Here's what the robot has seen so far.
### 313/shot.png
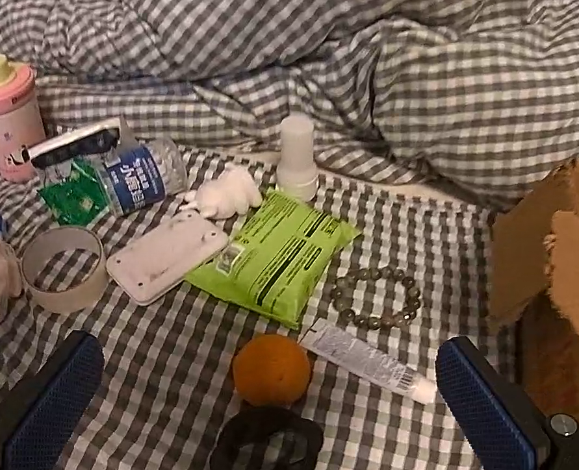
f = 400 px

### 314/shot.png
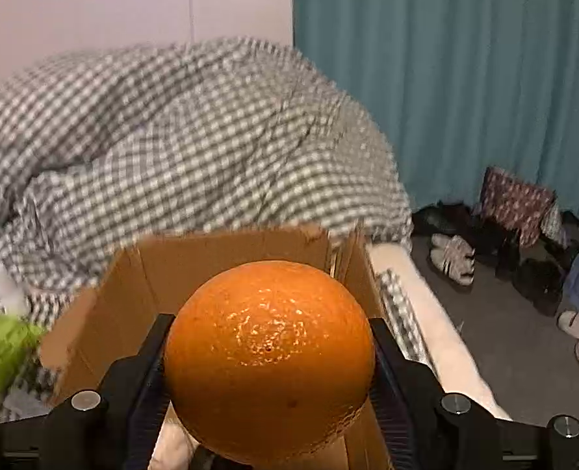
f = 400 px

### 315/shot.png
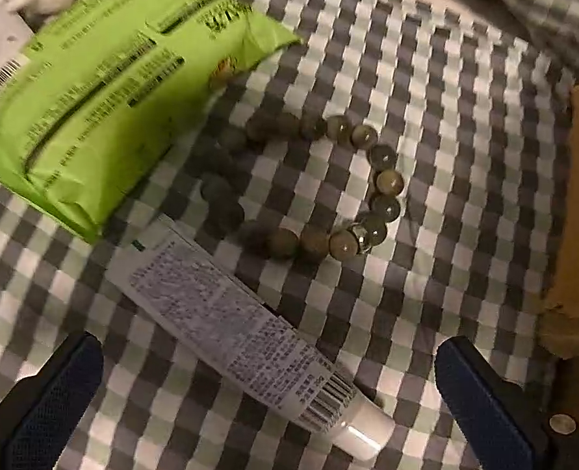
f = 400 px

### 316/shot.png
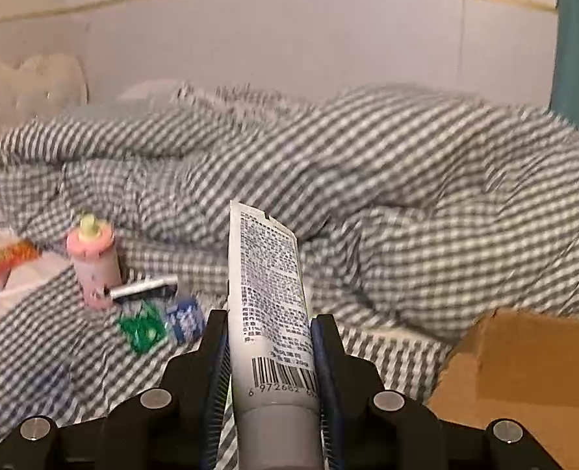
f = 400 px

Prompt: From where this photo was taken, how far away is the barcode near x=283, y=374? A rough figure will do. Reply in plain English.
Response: The barcode near x=283, y=374 sits about 10 centimeters away.

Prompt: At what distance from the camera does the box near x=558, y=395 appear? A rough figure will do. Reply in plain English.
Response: 42 centimeters, roughly.

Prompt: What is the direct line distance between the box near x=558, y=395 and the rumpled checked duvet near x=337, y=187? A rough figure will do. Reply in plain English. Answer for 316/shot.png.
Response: 43 centimeters

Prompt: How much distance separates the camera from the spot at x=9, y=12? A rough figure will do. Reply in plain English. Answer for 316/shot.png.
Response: Looks like 123 centimeters.

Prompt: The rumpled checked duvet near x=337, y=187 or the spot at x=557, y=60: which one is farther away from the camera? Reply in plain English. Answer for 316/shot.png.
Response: My answer is the spot at x=557, y=60.

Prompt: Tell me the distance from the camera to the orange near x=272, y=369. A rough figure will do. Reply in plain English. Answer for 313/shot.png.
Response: Its depth is about 27 centimeters.

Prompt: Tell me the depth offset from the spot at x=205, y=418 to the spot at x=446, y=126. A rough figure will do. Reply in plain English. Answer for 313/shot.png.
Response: 11 centimeters, approximately.

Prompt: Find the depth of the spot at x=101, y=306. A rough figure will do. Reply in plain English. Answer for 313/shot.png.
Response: 32 centimeters from the camera.

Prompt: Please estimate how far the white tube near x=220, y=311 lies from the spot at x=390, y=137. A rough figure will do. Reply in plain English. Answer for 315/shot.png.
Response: approx 11 centimeters

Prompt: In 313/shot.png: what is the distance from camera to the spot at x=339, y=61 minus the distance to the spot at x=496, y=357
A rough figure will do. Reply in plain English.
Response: 9 centimeters, approximately.

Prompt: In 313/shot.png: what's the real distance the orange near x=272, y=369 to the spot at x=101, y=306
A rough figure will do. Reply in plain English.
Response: About 17 centimeters.

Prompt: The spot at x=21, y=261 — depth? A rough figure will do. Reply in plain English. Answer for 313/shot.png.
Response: Depth: 31 centimeters.

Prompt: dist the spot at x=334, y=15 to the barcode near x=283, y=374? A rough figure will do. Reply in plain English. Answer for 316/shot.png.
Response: Estimated: 136 centimeters.

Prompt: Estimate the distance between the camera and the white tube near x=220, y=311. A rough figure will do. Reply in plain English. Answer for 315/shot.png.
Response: It's about 14 centimeters away.

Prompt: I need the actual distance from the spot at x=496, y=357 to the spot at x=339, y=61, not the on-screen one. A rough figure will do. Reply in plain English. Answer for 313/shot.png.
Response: The distance is about 33 centimeters.

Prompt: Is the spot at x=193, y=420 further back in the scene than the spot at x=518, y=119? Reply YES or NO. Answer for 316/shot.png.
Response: NO.

